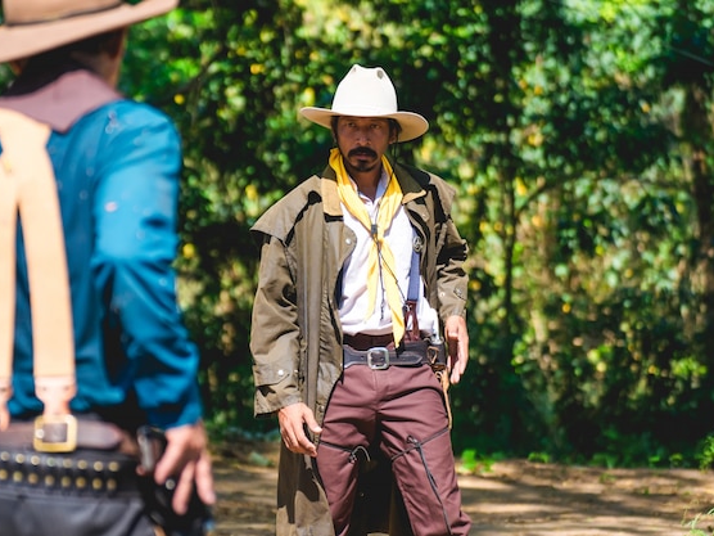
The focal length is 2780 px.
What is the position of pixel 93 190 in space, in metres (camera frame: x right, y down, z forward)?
(-0.54, -0.16, 5.67)

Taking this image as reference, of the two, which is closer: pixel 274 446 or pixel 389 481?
pixel 389 481

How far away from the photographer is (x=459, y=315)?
443 inches

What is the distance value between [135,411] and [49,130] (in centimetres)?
62

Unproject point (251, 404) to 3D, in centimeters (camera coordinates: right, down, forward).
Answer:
(-106, 136, 2773)

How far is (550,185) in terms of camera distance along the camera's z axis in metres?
27.1

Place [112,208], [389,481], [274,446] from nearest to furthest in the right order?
[112,208]
[389,481]
[274,446]

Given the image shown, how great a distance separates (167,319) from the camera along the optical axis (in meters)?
5.43

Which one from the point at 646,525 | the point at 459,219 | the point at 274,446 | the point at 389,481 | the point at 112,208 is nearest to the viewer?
the point at 112,208

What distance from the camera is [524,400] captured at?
26.1 m

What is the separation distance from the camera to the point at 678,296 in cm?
2742

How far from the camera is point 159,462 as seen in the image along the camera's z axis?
5578 mm

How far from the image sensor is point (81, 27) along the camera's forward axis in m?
5.82

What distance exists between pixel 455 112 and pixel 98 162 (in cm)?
1956

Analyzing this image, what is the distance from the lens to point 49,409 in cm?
555

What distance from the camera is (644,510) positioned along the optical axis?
1829 cm

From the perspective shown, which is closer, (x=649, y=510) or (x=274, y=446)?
(x=649, y=510)

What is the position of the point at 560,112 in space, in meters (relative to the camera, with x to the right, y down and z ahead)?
(1.89, -1.44, 25.79)

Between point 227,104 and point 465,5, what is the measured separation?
2398 mm

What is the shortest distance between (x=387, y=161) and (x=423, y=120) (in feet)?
0.78

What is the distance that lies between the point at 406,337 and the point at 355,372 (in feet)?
0.89

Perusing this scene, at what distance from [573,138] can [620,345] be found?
2579 millimetres

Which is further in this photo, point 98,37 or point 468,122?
point 468,122
